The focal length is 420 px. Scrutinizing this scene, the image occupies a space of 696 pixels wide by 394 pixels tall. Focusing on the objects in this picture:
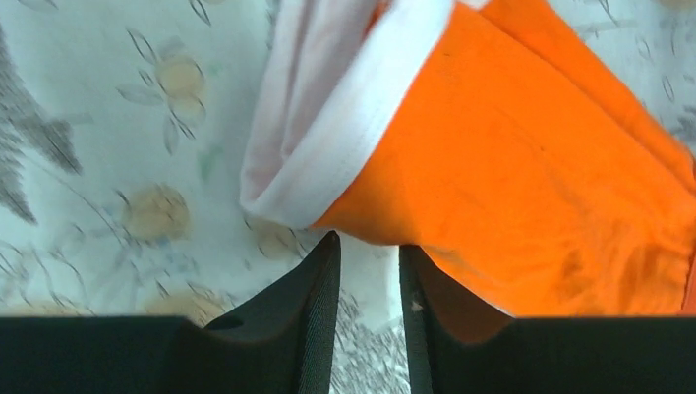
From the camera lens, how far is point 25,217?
12.9 cm

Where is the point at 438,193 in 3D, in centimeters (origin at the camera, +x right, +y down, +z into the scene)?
(3.3, -0.1, 15.3)

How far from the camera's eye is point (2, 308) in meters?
0.132

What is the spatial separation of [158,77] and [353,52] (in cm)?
6.1

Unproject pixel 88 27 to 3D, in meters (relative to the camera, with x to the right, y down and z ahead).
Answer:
(-0.074, -0.049, 0.125)

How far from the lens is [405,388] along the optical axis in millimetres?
172

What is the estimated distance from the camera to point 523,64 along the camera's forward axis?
15.2 cm

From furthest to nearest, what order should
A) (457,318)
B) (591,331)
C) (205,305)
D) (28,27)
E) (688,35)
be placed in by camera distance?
(688,35)
(205,305)
(28,27)
(457,318)
(591,331)

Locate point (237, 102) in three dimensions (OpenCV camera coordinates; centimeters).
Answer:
(-3.5, -3.0, 13.8)

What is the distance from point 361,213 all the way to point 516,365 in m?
0.108

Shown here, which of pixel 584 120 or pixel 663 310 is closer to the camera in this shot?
pixel 584 120

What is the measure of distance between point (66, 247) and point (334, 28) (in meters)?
0.107

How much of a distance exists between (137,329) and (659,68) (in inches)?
8.80

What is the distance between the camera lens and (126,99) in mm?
130

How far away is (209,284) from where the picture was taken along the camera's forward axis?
14.6cm

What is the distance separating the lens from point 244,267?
0.148 metres

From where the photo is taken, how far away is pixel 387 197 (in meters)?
0.145

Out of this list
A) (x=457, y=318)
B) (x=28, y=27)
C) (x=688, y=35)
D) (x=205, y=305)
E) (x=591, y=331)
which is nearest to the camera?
(x=591, y=331)

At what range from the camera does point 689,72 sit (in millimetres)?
184

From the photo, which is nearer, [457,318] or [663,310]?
[457,318]

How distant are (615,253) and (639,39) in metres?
0.094

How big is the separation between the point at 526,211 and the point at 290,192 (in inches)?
3.73

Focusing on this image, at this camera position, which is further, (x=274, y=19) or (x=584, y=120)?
(x=584, y=120)
